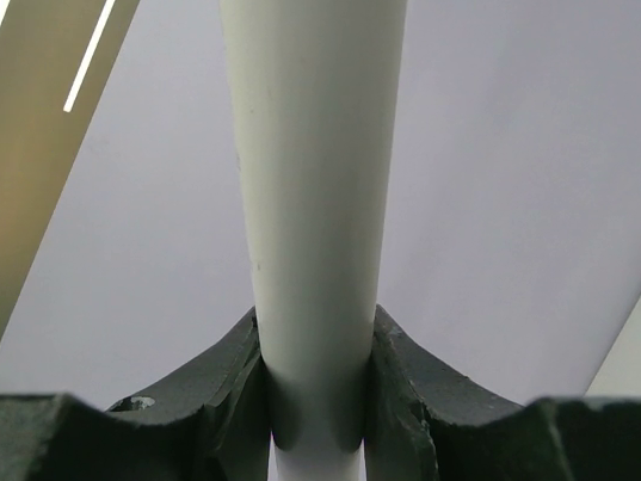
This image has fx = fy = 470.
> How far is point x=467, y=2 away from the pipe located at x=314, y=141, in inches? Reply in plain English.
I get 29.7 inches.
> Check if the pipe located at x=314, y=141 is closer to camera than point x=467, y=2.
Yes
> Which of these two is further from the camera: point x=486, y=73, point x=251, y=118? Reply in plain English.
Point x=486, y=73.
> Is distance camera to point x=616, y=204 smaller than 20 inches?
No
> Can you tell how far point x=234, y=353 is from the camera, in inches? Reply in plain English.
The camera is 3.8 inches from point x=234, y=353.
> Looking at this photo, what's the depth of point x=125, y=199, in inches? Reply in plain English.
It's roughly 27.1 inches from the lens.
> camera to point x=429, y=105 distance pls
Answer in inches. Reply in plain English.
Depth: 28.3 inches.
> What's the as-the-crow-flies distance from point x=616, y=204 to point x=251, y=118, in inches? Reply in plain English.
About 33.9 inches apart.
